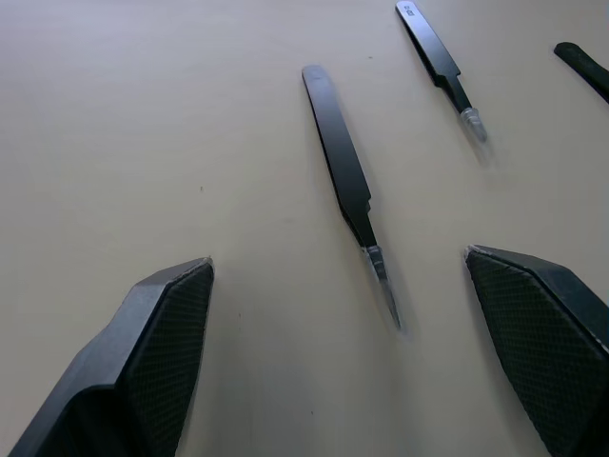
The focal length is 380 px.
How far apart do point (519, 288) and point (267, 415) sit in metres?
0.06

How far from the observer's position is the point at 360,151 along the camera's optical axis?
126mm

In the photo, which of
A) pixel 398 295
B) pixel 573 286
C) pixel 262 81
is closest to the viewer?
pixel 573 286

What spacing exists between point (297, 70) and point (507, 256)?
0.338 ft

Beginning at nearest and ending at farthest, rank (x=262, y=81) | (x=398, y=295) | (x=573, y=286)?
1. (x=573, y=286)
2. (x=398, y=295)
3. (x=262, y=81)

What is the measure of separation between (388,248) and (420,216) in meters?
0.01

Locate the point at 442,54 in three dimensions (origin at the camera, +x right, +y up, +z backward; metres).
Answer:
(0.057, 0.071, -0.153)

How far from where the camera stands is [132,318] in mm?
65

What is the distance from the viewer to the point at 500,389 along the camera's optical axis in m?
0.09

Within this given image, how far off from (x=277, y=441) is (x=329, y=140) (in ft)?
0.29

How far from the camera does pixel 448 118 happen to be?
0.14 m

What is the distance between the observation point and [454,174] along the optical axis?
0.405 feet

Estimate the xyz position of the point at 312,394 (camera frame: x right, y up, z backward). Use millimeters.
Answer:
(2, -40, -89)

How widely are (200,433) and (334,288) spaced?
0.05m

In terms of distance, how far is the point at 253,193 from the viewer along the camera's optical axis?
0.12 metres

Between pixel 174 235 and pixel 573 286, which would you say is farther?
pixel 174 235

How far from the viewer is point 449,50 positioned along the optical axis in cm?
16.1

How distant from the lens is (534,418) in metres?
0.07

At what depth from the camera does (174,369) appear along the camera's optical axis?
0.238 feet

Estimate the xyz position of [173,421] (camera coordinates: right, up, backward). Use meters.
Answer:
(-0.025, -0.037, -0.070)

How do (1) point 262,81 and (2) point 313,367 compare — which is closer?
(2) point 313,367

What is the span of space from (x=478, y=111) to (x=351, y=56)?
5.5 centimetres

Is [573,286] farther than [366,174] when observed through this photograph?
No
